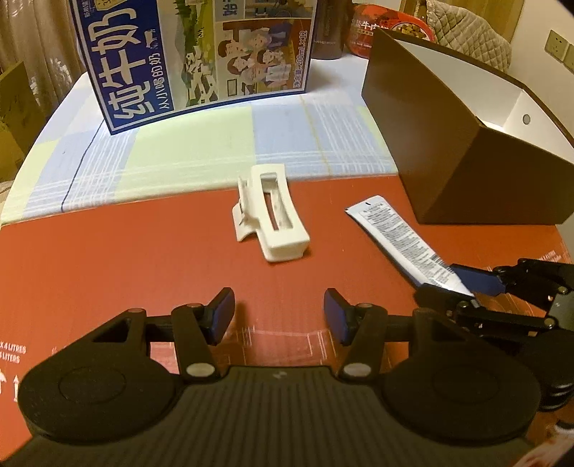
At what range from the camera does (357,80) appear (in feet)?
1.293

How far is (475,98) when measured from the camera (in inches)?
13.38

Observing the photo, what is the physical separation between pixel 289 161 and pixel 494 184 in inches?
8.08

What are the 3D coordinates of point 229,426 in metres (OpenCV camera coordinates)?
(-0.010, 0.040, 0.043)

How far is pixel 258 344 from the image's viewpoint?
0.171 meters

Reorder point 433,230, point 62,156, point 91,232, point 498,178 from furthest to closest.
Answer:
point 62,156 > point 433,230 > point 91,232 > point 498,178

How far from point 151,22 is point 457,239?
1.270 ft

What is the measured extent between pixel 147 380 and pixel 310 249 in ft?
0.572

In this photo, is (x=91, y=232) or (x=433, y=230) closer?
(x=91, y=232)

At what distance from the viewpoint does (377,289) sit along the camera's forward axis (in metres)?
0.197

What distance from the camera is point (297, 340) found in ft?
0.569

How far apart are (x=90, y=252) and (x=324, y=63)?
47.5 cm

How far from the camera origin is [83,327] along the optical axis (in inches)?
6.33

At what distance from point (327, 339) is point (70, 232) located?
255 millimetres

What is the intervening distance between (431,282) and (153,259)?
0.220m

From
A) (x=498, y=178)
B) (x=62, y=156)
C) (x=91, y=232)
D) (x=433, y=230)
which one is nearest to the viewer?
(x=498, y=178)

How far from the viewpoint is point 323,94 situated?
0.354 metres

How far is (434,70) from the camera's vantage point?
0.310 m

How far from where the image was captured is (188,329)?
8.2 cm

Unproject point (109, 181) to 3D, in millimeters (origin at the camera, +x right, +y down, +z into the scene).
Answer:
(-183, -50, 243)

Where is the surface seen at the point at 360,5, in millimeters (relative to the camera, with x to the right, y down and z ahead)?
(166, -457, 391)

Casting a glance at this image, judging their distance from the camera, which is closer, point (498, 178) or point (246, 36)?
point (498, 178)

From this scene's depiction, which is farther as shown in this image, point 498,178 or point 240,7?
point 240,7
